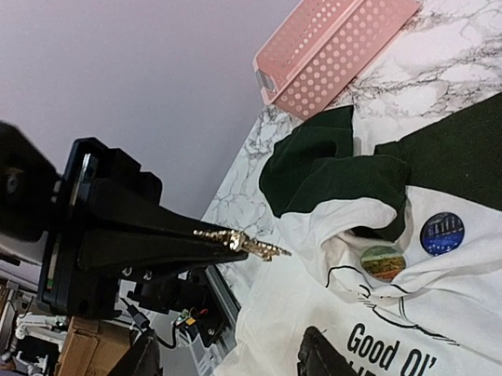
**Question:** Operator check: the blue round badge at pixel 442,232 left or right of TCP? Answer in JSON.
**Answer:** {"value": "right"}

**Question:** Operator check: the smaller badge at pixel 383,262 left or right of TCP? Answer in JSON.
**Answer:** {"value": "right"}

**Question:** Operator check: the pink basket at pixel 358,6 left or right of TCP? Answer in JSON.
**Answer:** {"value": "right"}

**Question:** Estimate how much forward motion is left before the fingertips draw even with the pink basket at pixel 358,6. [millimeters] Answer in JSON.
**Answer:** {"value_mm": 368}

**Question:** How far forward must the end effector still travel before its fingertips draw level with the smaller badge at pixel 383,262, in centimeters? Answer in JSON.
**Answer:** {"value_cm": 14.1}

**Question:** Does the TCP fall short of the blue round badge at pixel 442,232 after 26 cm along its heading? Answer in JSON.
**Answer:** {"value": false}

